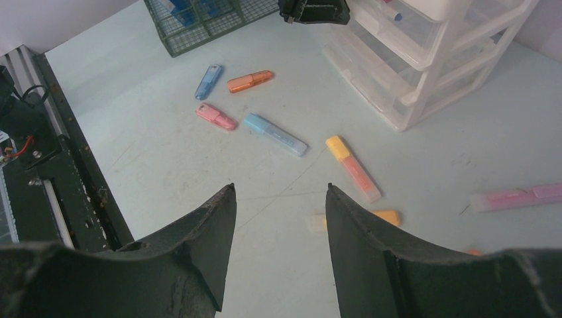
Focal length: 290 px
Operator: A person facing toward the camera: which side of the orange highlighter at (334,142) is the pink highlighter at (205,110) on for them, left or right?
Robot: right
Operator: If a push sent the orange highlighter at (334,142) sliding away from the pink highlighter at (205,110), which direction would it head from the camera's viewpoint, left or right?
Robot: right
